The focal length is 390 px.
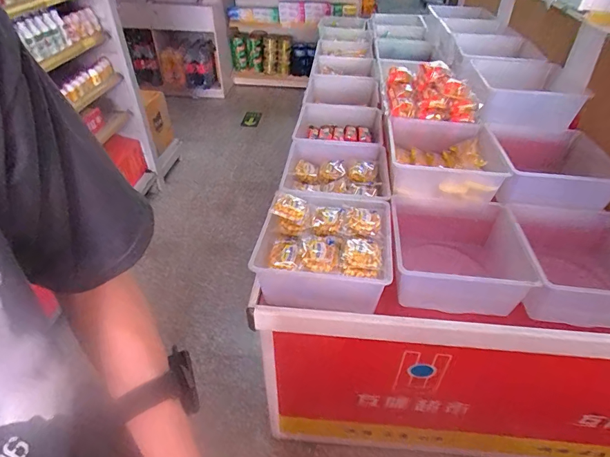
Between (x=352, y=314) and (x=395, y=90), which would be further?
(x=395, y=90)

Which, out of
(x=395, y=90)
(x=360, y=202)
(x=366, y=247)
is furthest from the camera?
(x=395, y=90)

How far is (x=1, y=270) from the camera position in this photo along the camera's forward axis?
0.244m

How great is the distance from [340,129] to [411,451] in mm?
1148

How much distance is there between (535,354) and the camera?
0.872 metres

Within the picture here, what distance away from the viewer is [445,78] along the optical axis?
1148 millimetres

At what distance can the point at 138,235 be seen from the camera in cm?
37.3

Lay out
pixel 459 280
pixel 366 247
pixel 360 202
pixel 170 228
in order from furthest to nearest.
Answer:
pixel 170 228
pixel 360 202
pixel 366 247
pixel 459 280

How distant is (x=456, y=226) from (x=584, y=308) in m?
0.343

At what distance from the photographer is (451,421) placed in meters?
1.137

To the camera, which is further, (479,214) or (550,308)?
(479,214)

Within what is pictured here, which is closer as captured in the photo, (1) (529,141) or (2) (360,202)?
(2) (360,202)

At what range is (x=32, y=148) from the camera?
256 millimetres

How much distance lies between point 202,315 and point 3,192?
156.6 centimetres

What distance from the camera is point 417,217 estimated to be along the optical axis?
1062 mm

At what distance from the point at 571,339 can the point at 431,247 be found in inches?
15.26

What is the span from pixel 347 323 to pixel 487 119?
32.81 inches

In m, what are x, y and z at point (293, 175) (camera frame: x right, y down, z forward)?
(-0.035, -0.163, 1.192)

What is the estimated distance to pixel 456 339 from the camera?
859 mm

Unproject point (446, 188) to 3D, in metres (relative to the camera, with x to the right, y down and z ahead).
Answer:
(0.371, -0.104, 0.994)

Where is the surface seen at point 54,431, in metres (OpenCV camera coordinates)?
(-0.201, 0.164, 0.318)

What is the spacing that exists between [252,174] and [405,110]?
4.985ft

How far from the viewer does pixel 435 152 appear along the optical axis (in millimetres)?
1196
